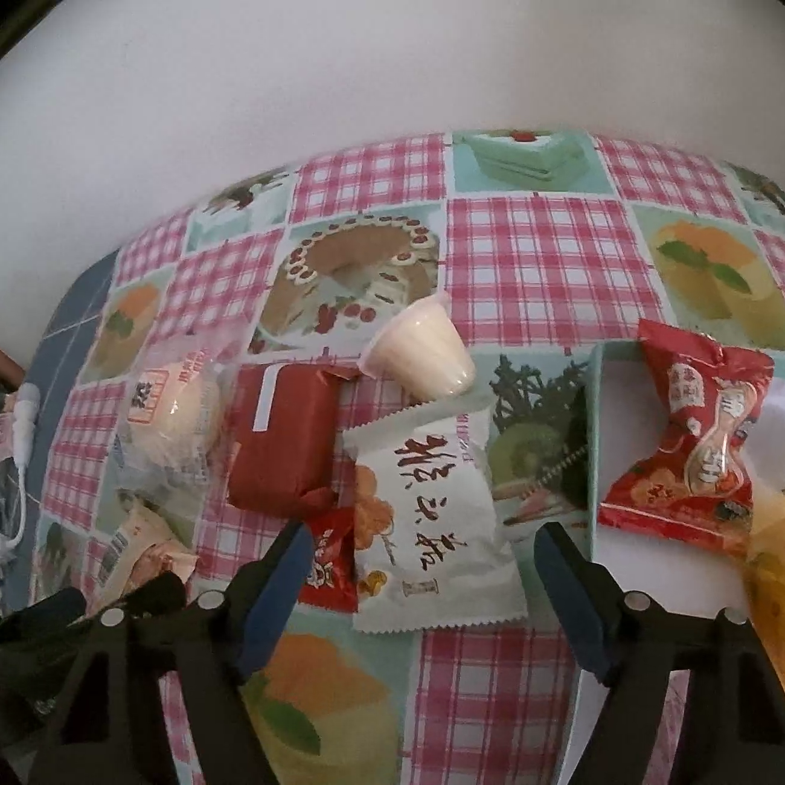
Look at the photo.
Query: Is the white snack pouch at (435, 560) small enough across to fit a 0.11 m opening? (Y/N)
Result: Y
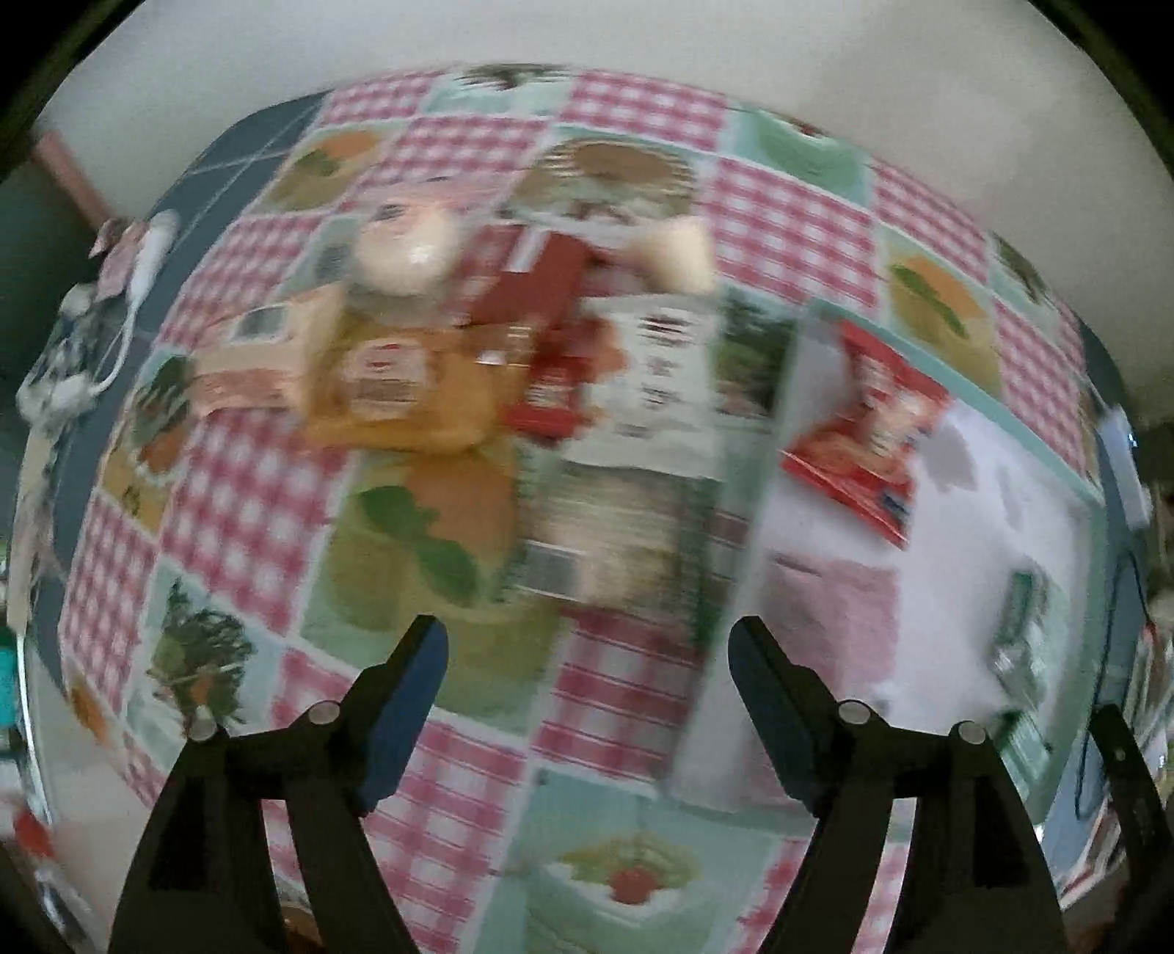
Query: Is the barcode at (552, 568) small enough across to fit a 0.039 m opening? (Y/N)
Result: Y
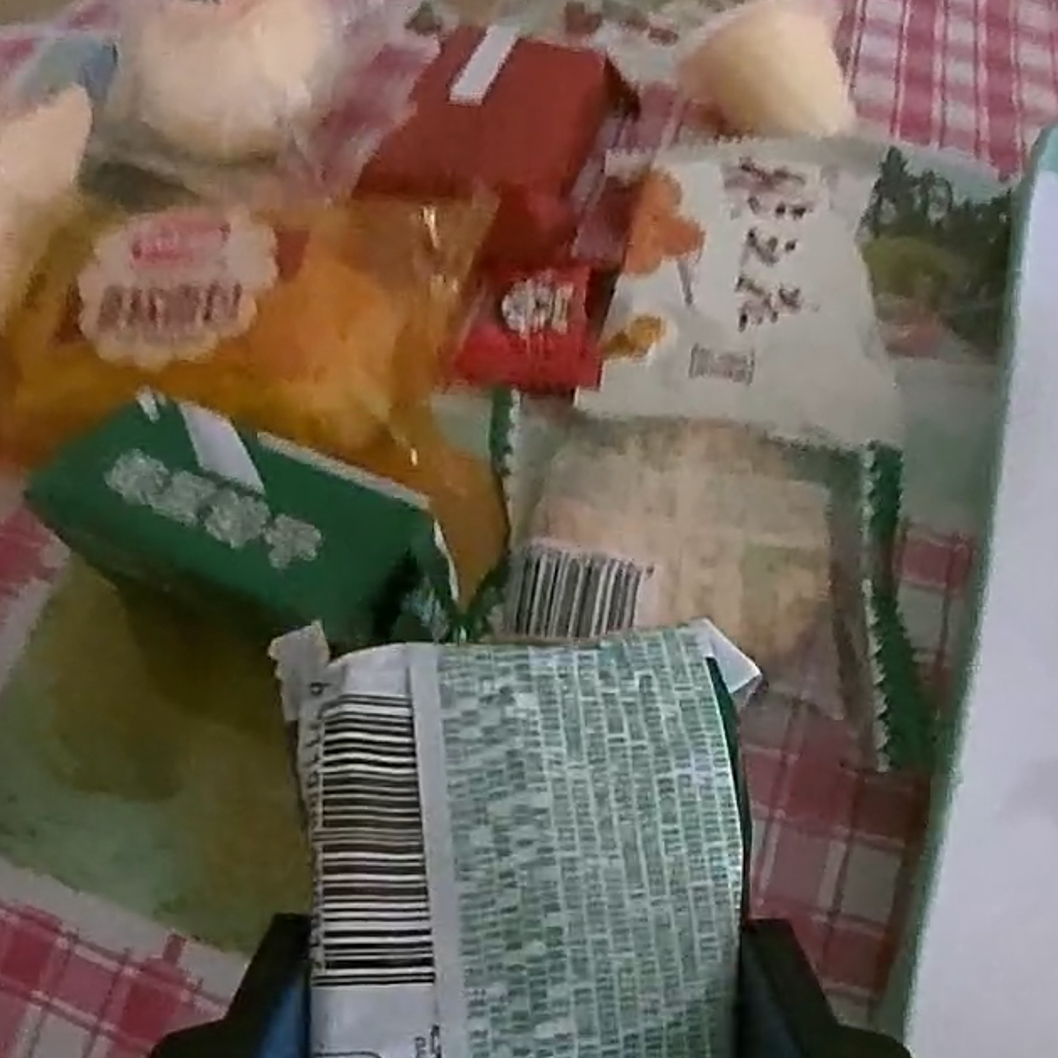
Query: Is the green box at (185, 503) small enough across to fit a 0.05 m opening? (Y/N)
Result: Y
